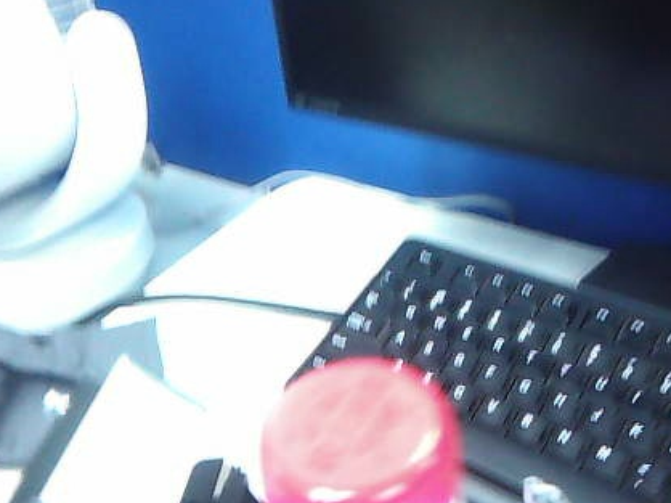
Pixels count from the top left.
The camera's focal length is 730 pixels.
- In this image, which is closer: the surface at (81,36) or the surface at (655,336)?
- The surface at (655,336).
- So how far away from us is the surface at (365,254) in this picture? Roughly is fine.
- Approx. 537 mm.
- Tell me the distance between the surface at (655,336) and the surface at (567,76). Roughly is fine.
- Approx. 152 mm.
- Tell me the distance from the camera to the surface at (467,288). Roughly is fine.
- Approx. 440 mm.
